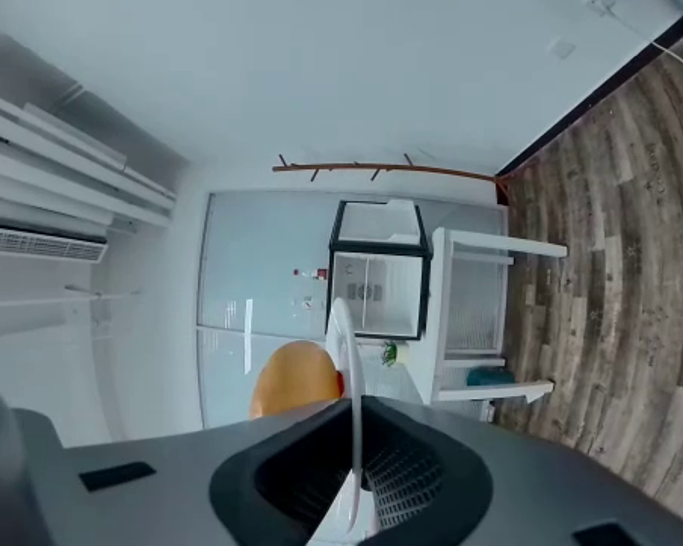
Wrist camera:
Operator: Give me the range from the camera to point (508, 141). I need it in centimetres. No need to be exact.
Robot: Roughly 108 centimetres from the viewpoint.
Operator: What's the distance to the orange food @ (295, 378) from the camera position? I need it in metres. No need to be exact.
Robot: Roughly 0.13 metres from the viewpoint.
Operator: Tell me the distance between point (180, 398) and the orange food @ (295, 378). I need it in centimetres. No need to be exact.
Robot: I'd say 225 centimetres.
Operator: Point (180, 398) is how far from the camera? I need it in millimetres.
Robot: It's roughly 1605 millimetres from the lens.
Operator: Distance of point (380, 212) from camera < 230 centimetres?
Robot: Yep
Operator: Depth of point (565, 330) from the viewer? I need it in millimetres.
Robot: 822 millimetres from the camera.
